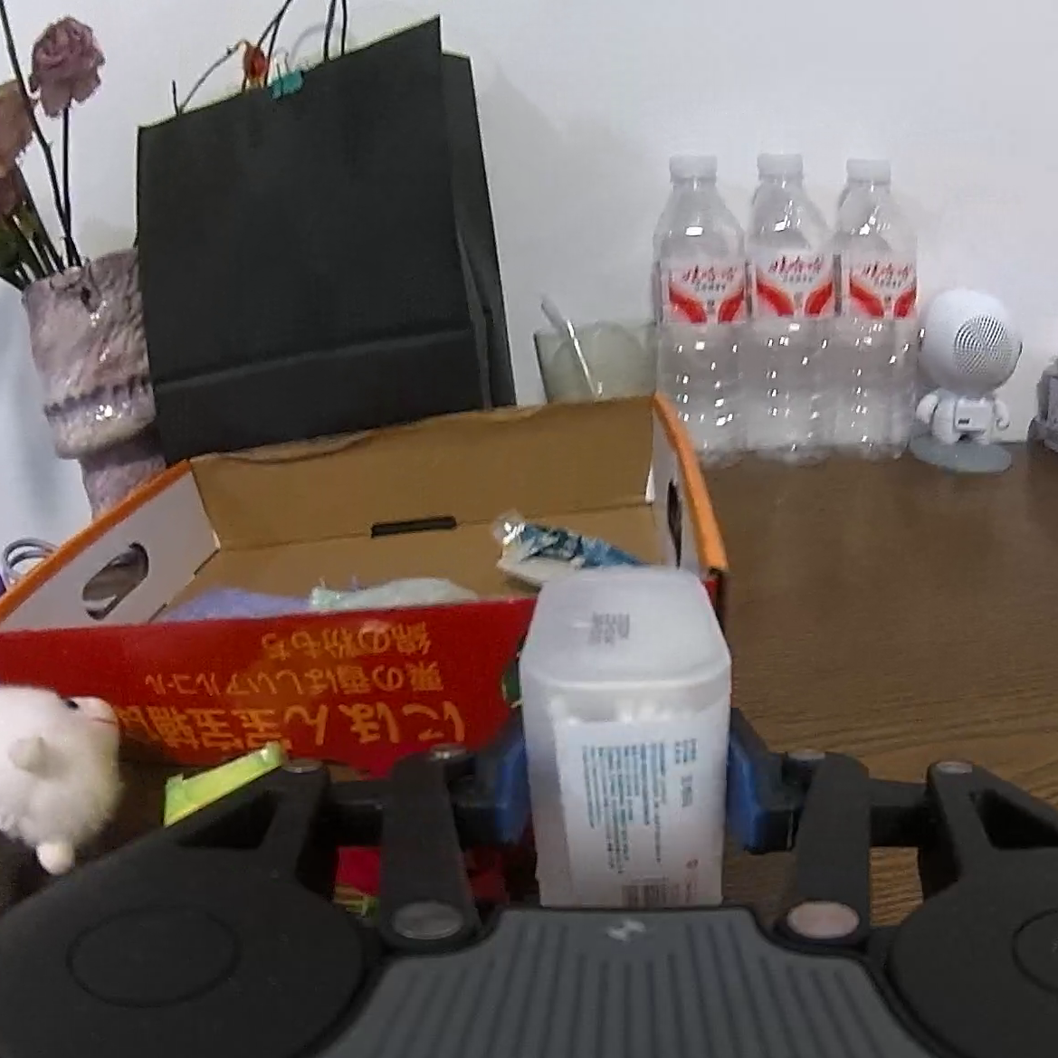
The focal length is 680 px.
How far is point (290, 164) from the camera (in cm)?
33.3
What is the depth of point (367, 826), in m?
0.086
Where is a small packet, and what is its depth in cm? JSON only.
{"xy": [563, 546], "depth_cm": 32.8}
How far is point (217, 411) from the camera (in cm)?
39.1
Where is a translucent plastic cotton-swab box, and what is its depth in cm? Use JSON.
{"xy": [626, 727], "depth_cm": 10.2}
